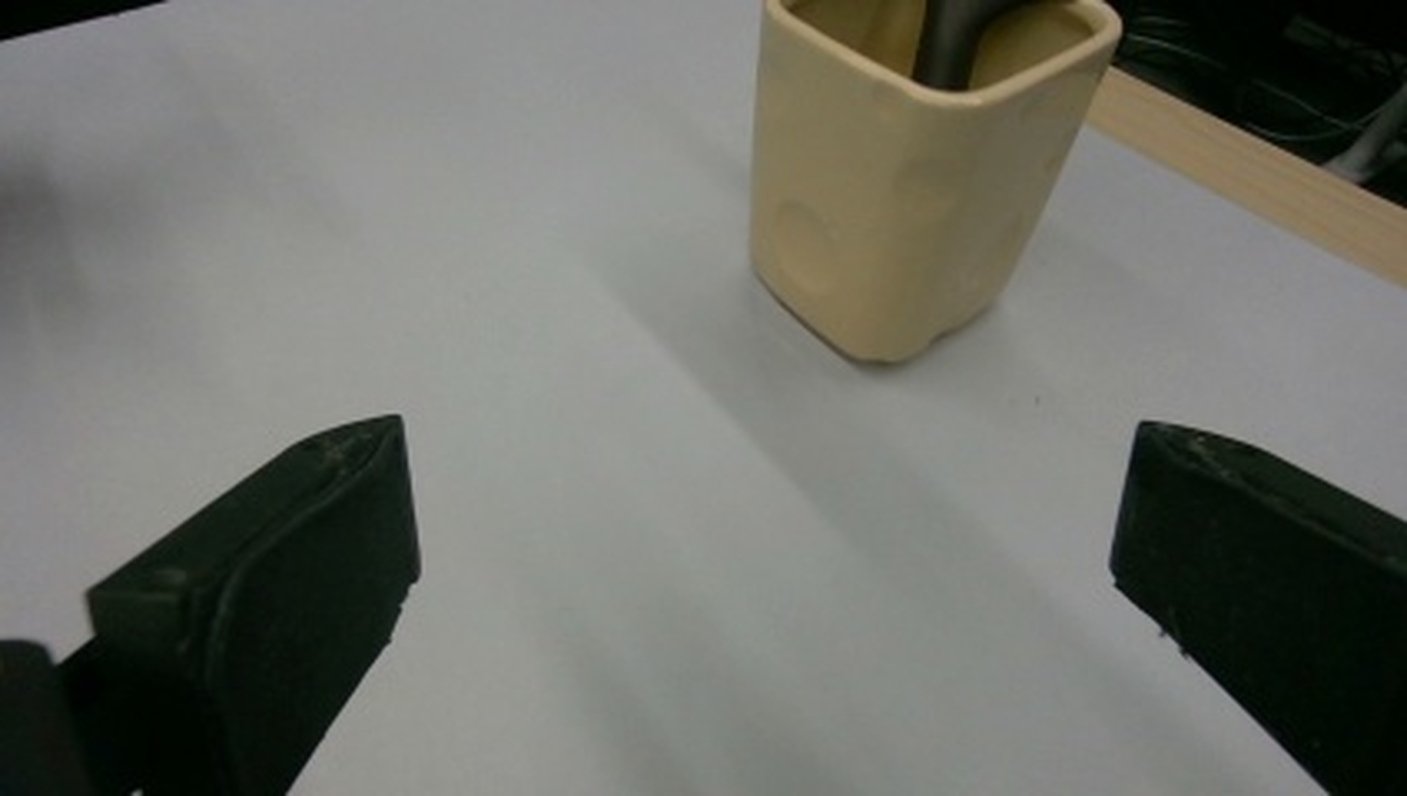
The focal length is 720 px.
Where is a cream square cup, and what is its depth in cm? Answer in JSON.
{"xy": [907, 174], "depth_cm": 19.4}
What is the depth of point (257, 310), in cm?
28.8
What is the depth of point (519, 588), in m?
0.218
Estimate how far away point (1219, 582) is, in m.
0.074
